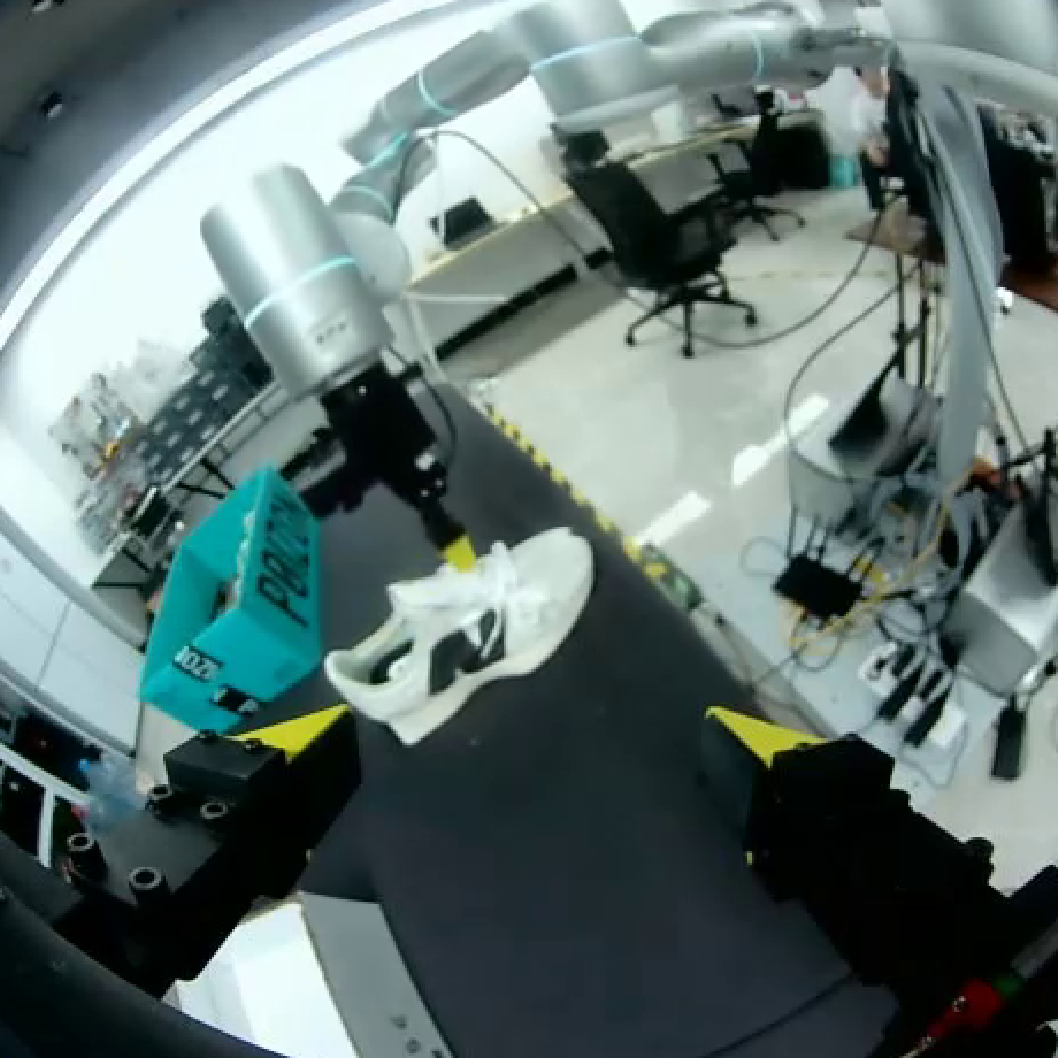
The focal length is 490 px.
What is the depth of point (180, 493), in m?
2.785
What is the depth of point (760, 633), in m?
1.031
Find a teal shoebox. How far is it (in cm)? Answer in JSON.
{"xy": [238, 626], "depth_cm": 52.9}
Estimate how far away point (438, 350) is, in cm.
331.6
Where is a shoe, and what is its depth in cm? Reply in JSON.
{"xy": [463, 631], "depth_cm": 44.3}
